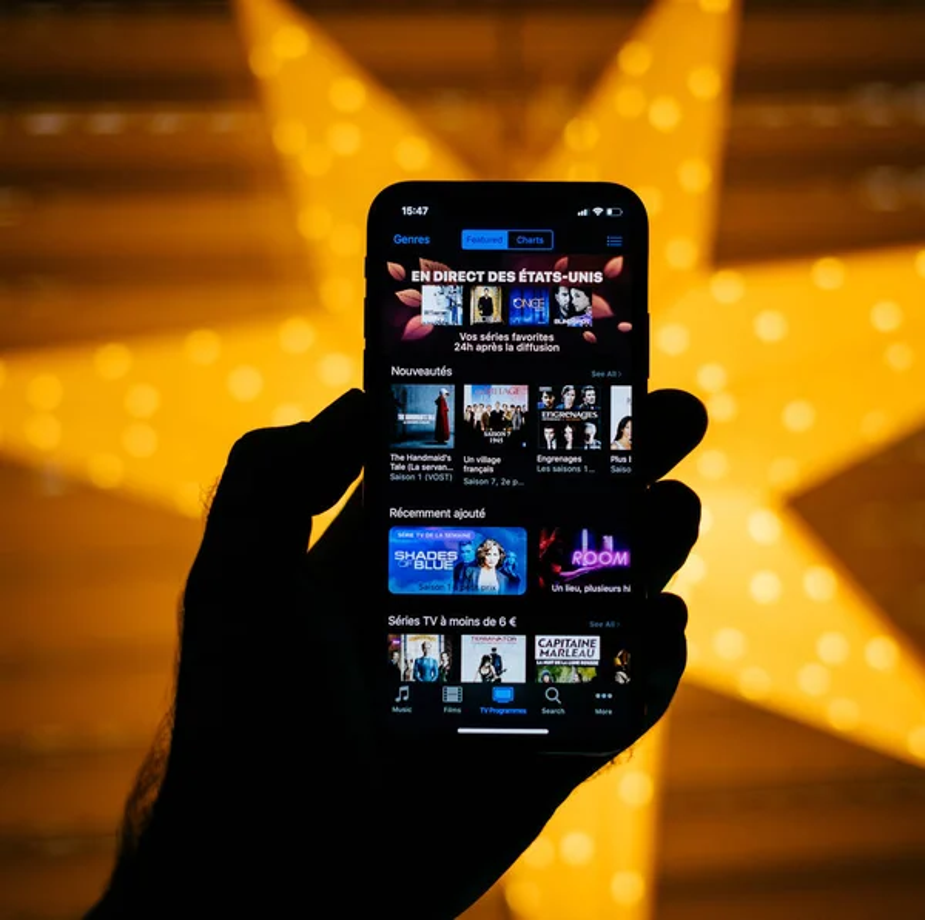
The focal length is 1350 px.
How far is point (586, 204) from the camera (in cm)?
34.3
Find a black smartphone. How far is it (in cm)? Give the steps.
Position in the image: (506, 460)
Edges: (501, 182), (511, 742)
Size in pixels = sqrt((511 - 501)^2 + (742 - 182)^2) = 560 px
Actual size ≈ 14.1 cm
Distance from the camera = focal length * actual size / size in pixels = 1350 * 14.1 / 560 = 34.0 cm
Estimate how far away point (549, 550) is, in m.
0.34
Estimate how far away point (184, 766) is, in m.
0.32
